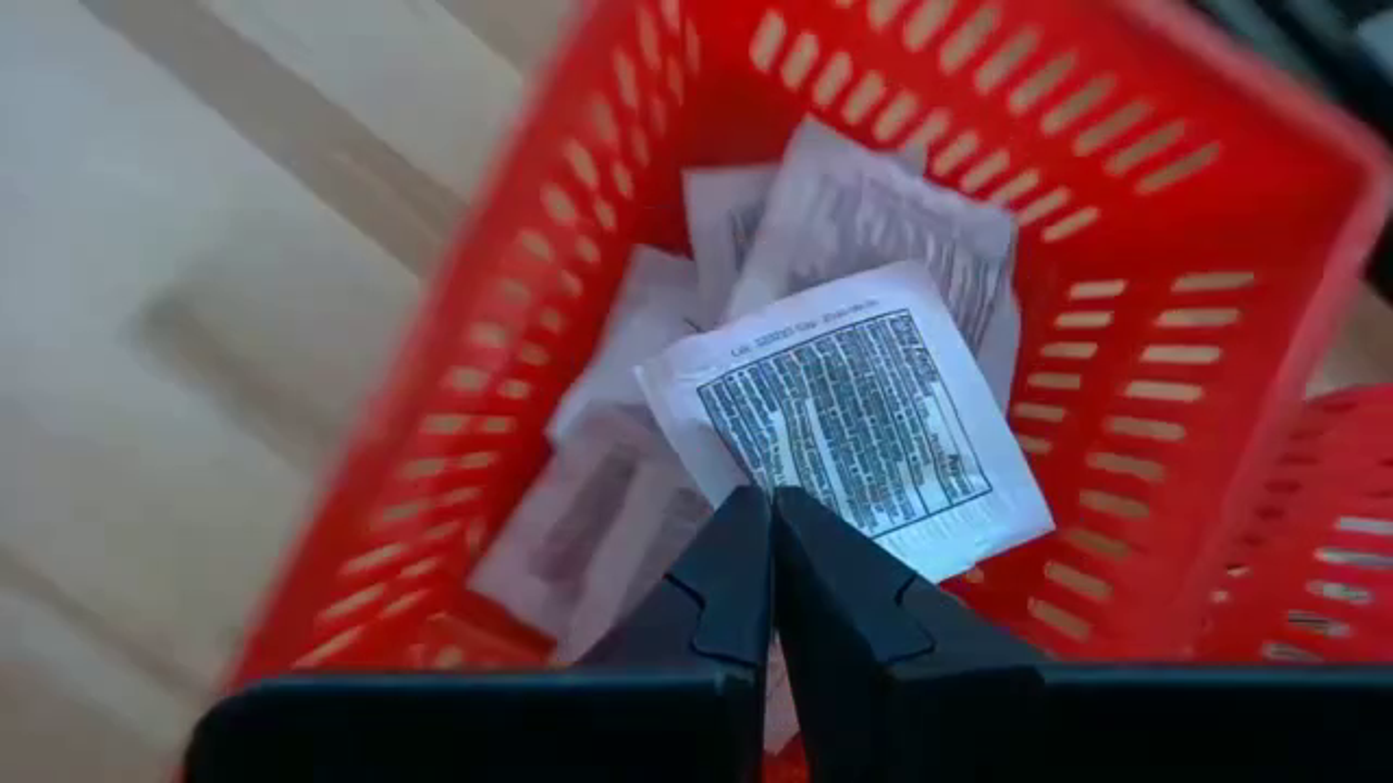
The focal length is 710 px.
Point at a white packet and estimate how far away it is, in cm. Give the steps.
Position in the image: (534, 566)
Edge pixels: (533, 482), (606, 533)
Size in the image = √((606 − 533)² + (533 − 482)²) = 89 px
Actual size ≈ 1.7 cm
Distance = focal length × actual size ÷ size in the image = 710 × 1.7 ÷ 89 = 13.6 cm
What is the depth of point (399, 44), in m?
0.14
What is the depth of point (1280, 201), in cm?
11.8
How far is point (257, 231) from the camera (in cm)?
13.6
